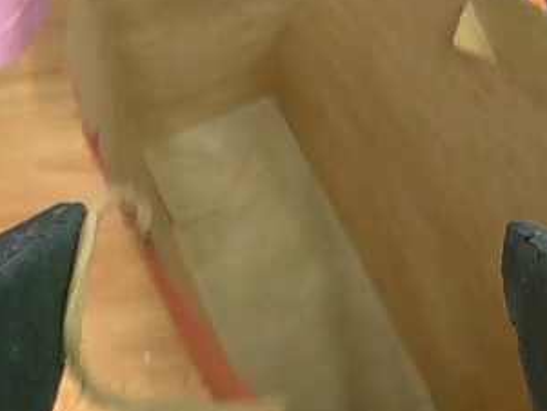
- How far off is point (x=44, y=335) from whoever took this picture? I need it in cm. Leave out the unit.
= 12.9
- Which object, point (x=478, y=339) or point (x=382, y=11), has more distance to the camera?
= point (x=478, y=339)
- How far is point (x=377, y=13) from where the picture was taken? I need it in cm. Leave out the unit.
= 35.1
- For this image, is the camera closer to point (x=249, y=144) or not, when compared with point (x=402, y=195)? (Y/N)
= N
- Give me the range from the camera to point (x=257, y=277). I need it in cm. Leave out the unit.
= 49.6
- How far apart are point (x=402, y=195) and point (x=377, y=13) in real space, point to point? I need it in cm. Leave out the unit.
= 12.3
